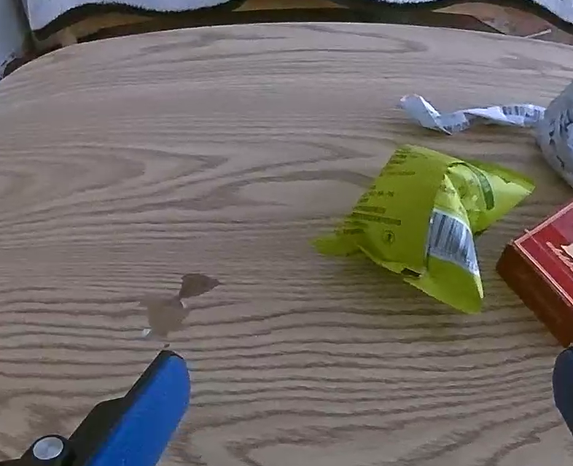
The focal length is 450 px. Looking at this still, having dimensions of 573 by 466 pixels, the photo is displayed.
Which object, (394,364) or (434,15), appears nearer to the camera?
(394,364)

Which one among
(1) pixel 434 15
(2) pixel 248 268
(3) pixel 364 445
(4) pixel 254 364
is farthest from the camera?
(1) pixel 434 15

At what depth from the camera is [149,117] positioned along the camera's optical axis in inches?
12.04

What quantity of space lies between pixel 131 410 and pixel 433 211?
13.7 cm

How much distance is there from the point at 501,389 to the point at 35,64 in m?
0.485

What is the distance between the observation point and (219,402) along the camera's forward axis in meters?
0.177

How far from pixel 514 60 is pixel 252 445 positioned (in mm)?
359

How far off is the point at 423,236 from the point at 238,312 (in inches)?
3.54

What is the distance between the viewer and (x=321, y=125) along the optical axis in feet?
0.936

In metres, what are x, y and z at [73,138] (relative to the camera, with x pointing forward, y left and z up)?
(0.300, 0.159, 0.067)

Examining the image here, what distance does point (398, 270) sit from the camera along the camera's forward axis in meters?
0.182

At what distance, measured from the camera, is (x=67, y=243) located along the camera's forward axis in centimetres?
23.7

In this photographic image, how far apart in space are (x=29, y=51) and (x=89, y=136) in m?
1.448

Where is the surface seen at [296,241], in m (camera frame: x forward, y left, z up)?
(0.226, -0.005, -0.004)

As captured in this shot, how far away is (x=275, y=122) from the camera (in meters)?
0.289

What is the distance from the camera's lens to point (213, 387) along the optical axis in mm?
181

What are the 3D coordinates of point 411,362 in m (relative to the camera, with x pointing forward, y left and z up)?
(0.181, -0.052, -0.056)

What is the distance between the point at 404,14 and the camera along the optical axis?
76.2 cm

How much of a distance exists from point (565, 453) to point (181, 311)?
0.183 m

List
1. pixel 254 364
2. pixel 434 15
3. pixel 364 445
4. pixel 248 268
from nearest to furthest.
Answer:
pixel 364 445
pixel 254 364
pixel 248 268
pixel 434 15

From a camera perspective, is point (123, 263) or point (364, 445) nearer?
point (364, 445)

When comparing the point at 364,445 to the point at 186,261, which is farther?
the point at 186,261

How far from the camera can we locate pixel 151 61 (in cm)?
35.9
